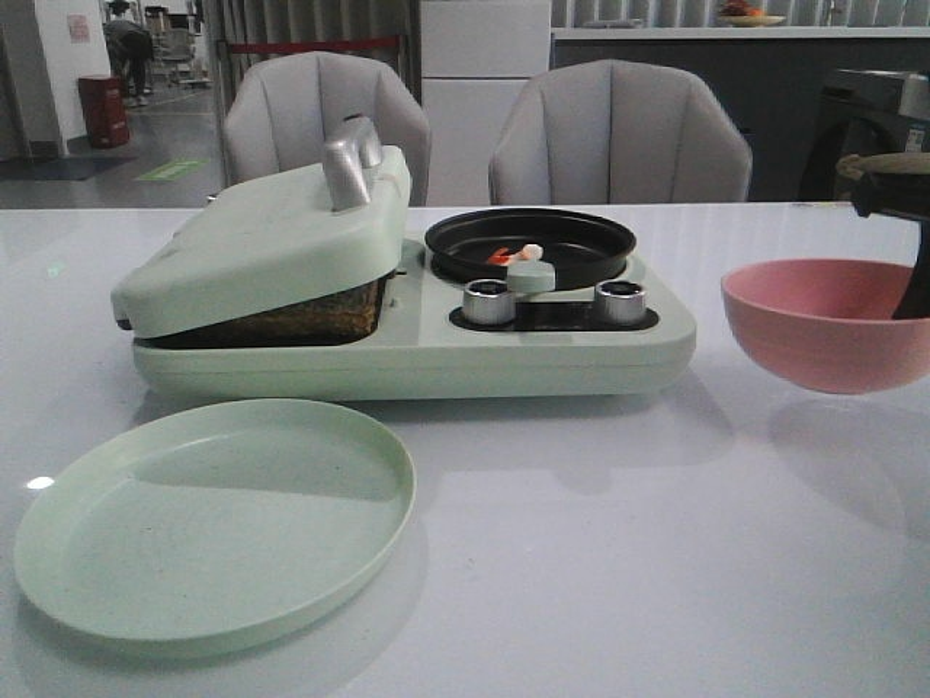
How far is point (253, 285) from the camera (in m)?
0.401
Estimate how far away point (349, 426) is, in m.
0.421
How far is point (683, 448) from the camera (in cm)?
43.4
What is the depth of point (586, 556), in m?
0.347
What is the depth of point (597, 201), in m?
1.423
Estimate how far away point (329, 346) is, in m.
0.424
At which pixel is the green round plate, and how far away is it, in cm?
(230, 527), 35.3 cm
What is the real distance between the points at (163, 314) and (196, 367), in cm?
3.6
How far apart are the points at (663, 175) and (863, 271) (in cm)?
96.2
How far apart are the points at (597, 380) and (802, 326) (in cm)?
11.6
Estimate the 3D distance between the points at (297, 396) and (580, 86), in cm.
117.9
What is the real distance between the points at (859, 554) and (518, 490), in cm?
17.0
